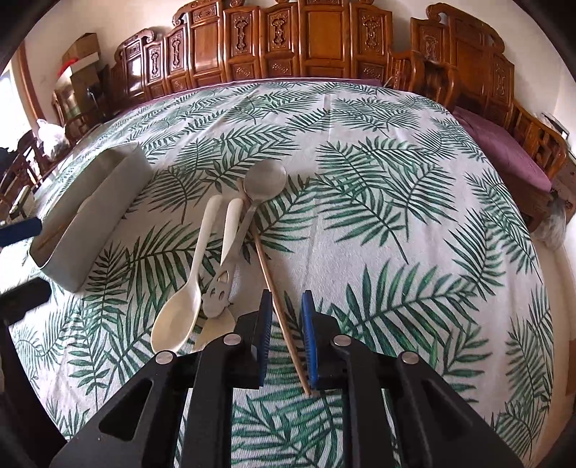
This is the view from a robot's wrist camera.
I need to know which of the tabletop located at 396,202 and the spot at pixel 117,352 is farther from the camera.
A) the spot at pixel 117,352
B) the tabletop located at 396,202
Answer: B)
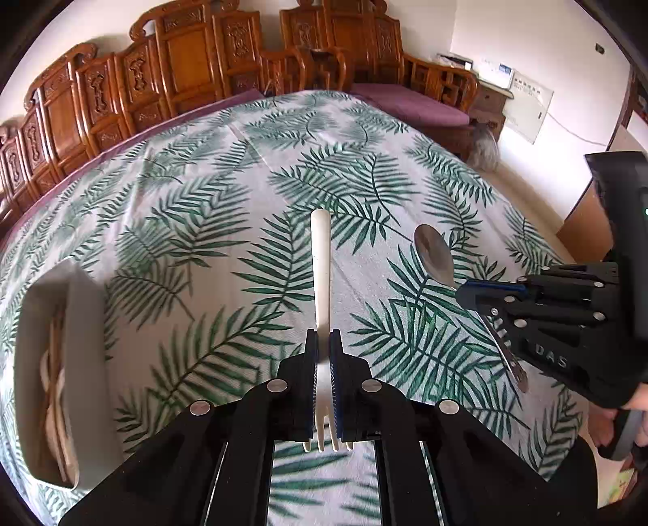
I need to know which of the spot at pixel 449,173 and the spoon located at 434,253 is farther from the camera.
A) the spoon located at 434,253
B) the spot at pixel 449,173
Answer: B)
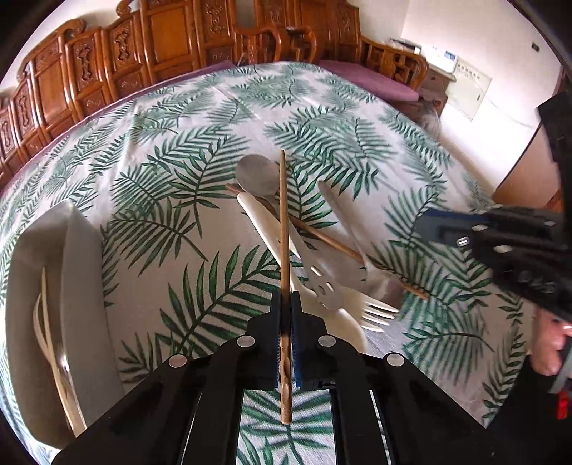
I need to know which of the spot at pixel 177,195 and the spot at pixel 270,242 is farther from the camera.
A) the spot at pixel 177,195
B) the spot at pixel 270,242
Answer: A)
